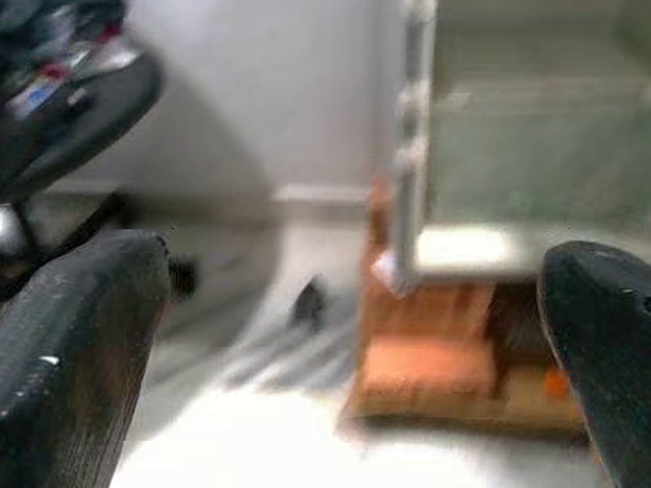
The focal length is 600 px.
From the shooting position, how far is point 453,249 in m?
0.92

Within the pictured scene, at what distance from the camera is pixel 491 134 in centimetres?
86.1

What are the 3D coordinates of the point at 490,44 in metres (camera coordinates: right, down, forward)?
(0.261, -0.317, 0.933)

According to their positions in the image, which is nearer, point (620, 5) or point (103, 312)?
point (103, 312)

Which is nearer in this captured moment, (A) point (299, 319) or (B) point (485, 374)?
(B) point (485, 374)

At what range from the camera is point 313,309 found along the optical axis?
1158 mm

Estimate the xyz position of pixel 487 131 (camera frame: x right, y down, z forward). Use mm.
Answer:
(234, -164, 859)

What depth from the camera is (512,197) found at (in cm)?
92.6

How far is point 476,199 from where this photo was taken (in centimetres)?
92.5

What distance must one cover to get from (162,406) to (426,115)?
2.117 feet

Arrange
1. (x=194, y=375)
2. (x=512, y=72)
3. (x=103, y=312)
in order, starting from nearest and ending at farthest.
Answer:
(x=103, y=312) < (x=512, y=72) < (x=194, y=375)

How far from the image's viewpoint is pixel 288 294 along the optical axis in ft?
3.92

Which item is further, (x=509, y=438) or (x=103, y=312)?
(x=509, y=438)

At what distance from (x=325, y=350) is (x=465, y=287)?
29.3 cm

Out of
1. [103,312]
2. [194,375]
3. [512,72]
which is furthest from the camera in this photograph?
[194,375]

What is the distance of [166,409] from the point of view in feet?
3.26

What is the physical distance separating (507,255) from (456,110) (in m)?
0.24

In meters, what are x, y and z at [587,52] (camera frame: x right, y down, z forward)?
(0.401, -0.295, 0.902)

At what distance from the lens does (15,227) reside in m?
1.09

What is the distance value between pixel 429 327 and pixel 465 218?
190 millimetres

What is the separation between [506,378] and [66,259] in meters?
1.01

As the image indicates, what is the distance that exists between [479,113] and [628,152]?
0.24 m

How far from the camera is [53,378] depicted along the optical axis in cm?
6.1
